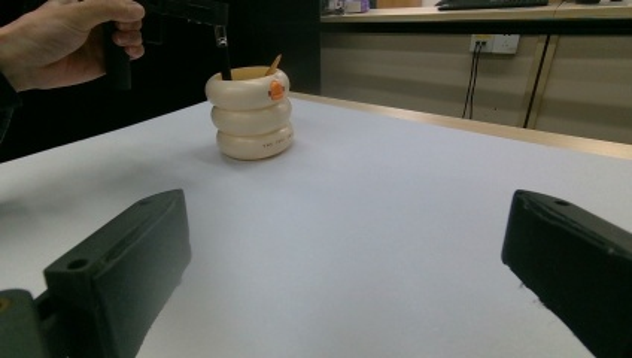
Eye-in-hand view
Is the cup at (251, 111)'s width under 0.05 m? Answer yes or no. no
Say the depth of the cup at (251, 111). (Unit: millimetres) Approximately 377 mm.
